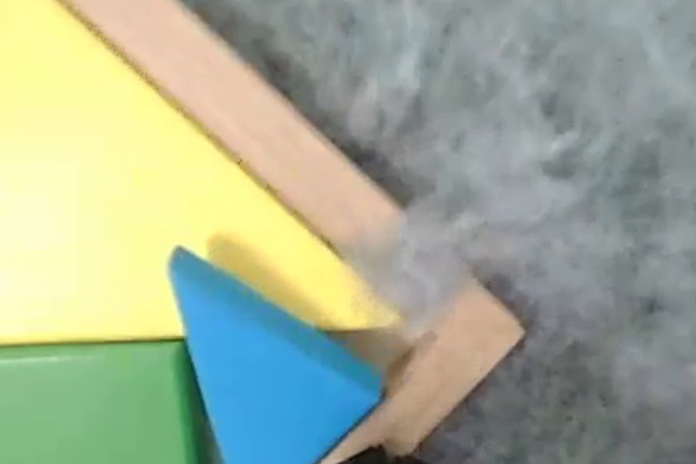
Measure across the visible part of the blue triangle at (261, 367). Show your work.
True size ≈ 2.0 cm
Edge pixels: (200, 387), (337, 343)
Size in the image = sqrt((337 - 200)^2 + (387 - 343)^2) = 144 px
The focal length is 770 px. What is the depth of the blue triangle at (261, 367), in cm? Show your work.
Depth = focal length * true size / size in the image = 770 * 2.0 / 144 = 10.7 cm
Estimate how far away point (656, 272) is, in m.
0.12
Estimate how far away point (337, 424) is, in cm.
11.4
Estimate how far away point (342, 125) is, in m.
0.11
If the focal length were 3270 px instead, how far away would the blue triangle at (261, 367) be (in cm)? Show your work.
Depth = focal length * true size / size in the image = 3270 * 2.0 / 144 = 45.4 cm
